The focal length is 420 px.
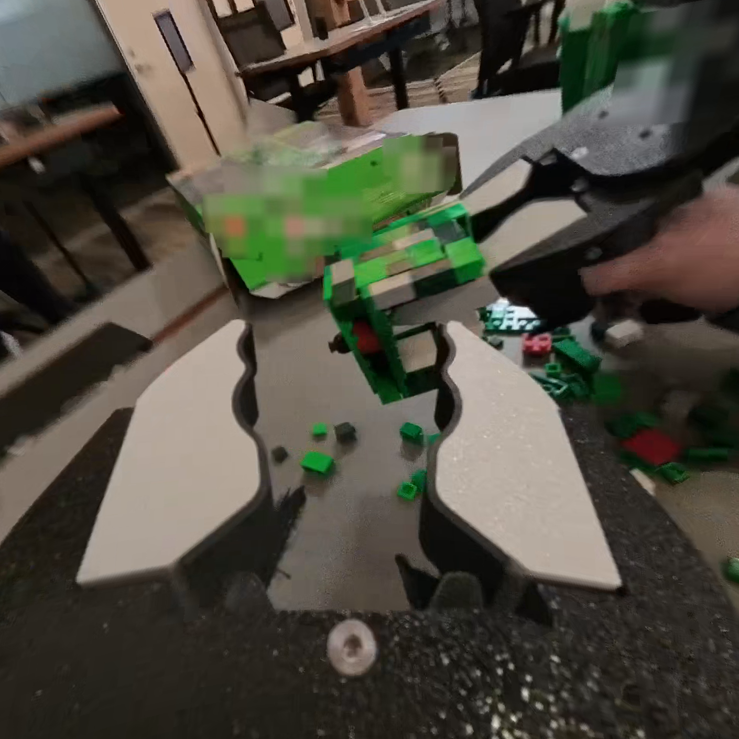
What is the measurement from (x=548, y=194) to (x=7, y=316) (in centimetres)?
247.9

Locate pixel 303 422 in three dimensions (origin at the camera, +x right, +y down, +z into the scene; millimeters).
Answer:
(-44, 33, 271)

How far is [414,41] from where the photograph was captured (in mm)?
4409

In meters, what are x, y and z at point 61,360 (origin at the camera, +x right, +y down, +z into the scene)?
(-0.310, -0.009, 0.405)

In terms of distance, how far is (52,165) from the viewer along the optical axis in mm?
1259

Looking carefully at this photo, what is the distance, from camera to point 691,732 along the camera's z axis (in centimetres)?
5.0

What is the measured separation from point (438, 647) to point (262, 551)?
0.036 metres

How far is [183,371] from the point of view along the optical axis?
0.099 m

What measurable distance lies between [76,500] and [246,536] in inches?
1.16

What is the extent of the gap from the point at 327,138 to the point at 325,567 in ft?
1.522

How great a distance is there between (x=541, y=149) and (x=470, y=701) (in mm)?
215

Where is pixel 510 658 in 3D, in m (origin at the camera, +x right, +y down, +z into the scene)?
(0.016, 0.033, 0.051)

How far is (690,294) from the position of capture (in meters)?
0.186

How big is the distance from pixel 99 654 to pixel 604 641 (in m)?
0.063

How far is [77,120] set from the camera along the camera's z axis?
4.103 feet

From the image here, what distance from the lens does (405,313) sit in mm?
204

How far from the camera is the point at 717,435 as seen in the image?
0.652ft

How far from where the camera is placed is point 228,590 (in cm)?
5.8
